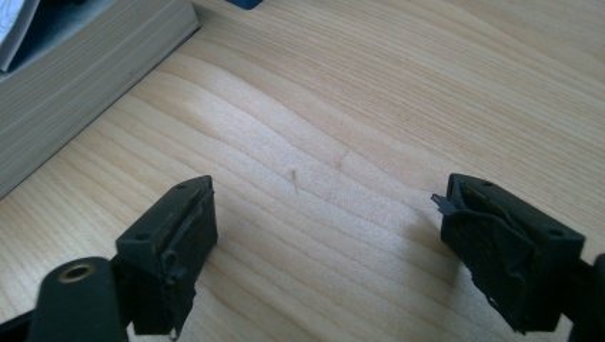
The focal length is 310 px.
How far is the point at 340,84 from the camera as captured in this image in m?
0.136

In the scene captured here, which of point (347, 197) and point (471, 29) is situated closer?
point (347, 197)

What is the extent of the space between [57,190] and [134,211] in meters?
0.031

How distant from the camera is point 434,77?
138 millimetres

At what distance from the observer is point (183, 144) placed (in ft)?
0.396

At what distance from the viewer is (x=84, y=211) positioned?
0.351 feet

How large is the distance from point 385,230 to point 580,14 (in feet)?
0.530

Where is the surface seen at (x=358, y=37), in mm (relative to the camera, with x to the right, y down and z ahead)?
(28, -65, 150)

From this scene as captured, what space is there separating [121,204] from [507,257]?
0.380ft

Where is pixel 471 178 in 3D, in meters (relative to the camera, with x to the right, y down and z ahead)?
(0.046, 0.002, 0.084)

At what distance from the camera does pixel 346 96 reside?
0.133 metres

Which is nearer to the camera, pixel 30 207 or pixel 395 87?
pixel 30 207

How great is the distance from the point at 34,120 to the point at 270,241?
91 millimetres

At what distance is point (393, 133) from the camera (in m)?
0.124

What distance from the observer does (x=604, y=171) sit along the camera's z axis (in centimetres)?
11.5

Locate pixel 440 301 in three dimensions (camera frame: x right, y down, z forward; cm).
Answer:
(4.2, 4.0, 9.4)

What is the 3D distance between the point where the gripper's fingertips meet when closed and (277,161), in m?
0.021

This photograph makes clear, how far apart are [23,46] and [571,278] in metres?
0.158

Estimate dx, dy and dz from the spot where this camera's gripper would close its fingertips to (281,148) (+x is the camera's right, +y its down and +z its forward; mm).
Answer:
(-17, -15, 7)

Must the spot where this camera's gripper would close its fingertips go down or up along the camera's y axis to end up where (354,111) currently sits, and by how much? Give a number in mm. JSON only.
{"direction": "up", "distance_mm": 31}

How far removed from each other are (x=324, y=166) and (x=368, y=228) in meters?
0.028

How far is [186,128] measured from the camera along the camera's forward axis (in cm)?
12.4

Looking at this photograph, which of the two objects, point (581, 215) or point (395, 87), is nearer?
point (581, 215)

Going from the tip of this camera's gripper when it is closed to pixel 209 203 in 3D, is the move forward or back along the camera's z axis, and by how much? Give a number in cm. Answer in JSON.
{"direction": "back", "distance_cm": 3.0}

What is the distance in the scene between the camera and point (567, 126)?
12.6cm
